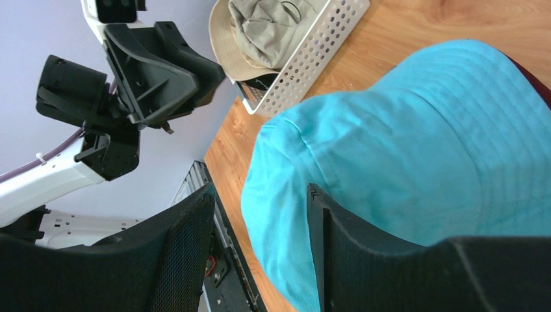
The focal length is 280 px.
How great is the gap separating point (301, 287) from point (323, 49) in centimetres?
43.6

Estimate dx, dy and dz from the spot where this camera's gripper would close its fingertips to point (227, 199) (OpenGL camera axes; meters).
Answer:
(-0.106, -0.092, -0.545)

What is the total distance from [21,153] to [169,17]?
49.8 centimetres

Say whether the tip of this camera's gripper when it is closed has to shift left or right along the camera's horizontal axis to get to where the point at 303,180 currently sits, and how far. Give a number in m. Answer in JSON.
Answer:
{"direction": "right", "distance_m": 0.023}

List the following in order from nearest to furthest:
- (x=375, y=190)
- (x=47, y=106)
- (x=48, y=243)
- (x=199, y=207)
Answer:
(x=199, y=207)
(x=375, y=190)
(x=47, y=106)
(x=48, y=243)

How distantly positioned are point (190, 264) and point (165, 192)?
88.5 cm

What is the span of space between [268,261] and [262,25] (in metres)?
0.51

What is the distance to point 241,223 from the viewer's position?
61.8 centimetres

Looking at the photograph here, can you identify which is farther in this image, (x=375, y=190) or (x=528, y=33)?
(x=528, y=33)

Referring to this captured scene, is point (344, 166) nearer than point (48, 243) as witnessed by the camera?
Yes

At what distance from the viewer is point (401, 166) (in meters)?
0.15

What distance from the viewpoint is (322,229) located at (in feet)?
0.34

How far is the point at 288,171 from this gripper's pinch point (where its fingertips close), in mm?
23

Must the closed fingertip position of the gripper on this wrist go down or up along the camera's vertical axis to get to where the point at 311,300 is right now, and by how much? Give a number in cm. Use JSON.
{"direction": "down", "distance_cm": 7.1}

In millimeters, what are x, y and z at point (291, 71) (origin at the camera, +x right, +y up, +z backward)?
(34, 151, -507)

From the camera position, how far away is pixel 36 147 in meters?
0.69

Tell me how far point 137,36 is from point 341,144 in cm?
25.1

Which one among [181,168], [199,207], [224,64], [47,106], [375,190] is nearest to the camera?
[199,207]

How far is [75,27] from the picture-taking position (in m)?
0.60

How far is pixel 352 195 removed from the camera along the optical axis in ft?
0.49

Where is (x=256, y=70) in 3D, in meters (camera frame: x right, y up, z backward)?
(-0.035, 0.178, -0.593)

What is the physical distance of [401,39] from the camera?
0.42 m

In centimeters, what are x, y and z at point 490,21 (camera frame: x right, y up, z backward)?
(26.0, 15.9, -33.0)

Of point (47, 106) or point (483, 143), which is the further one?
point (47, 106)

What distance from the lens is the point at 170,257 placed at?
3.26 inches

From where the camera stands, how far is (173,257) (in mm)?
85

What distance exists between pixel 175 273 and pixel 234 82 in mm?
573
